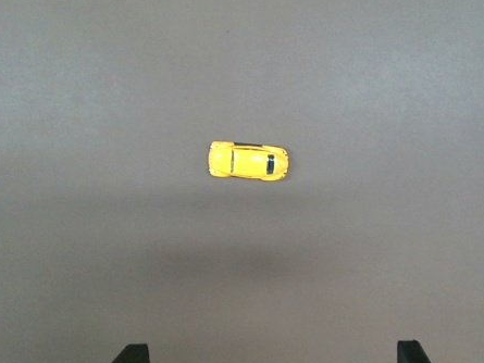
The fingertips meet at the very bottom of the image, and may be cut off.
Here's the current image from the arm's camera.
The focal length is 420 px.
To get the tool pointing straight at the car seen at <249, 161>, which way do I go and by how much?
2.2 in left / 2.3 in up

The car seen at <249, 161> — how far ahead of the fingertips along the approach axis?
15.6 in

